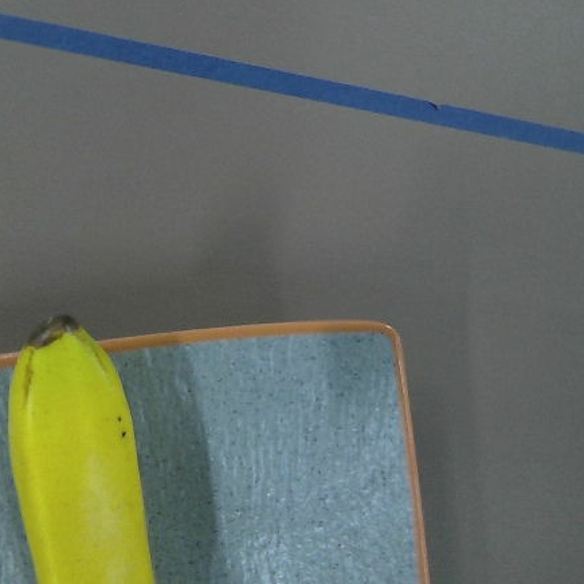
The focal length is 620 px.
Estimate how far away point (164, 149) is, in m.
0.270
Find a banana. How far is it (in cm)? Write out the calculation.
Position in the image: (73, 453)
Edge pixels: (11, 462), (134, 445)
Size in pixels = sqrt((134 - 11)**2 + (462 - 445)**2) = 124 px
Physical size ~ 3.6 cm
Distance from the camera = focal length * physical size / size in pixels = 620 * 3.6 / 124 = 18.0 cm
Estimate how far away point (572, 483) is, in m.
0.310
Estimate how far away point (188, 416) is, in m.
0.219
